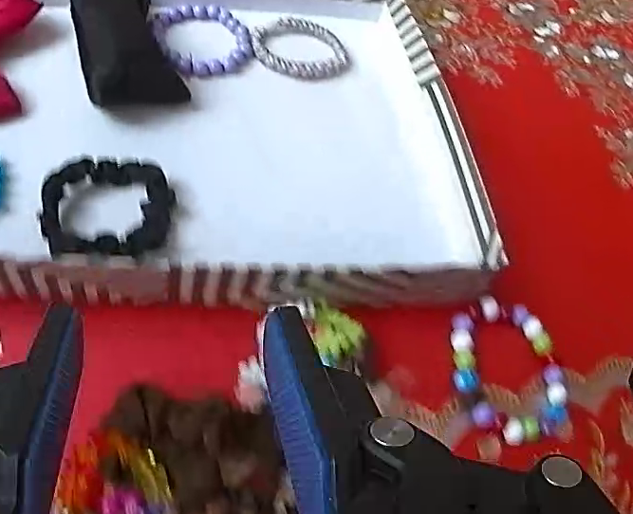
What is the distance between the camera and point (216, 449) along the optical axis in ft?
0.657

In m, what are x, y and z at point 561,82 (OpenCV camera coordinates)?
(0.196, -0.125, 0.414)

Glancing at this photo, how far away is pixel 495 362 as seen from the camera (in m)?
0.275

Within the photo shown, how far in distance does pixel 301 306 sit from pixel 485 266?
3.31 inches

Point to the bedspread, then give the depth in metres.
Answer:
(605, 170), 0.370 metres

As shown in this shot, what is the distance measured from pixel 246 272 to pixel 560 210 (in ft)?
0.696

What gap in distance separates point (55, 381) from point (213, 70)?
0.907 ft

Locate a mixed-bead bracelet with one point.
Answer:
[511, 385]

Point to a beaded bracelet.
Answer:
(202, 42)

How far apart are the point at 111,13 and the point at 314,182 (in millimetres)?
156

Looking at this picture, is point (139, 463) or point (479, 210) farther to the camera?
point (479, 210)

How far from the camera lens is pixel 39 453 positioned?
2.96 inches

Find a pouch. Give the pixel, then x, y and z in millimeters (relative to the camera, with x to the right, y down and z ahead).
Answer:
(126, 61), at (-99, -104, 287)

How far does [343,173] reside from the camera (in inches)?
12.39

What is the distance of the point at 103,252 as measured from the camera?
24.3 centimetres

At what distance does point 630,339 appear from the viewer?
30.0cm

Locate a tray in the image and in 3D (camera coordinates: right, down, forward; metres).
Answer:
(454, 141), at (0.075, -0.059, 0.305)

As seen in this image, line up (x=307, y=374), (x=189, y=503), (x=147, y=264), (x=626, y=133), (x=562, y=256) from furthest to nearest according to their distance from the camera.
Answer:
(x=626, y=133), (x=562, y=256), (x=147, y=264), (x=189, y=503), (x=307, y=374)

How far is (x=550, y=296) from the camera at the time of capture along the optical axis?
11.92 inches

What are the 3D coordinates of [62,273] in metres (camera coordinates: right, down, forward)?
(-0.100, 0.008, 0.217)

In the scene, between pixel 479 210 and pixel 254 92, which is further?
pixel 254 92

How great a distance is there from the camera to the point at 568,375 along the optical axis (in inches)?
11.01

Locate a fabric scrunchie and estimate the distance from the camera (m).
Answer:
(235, 504), 0.185 m
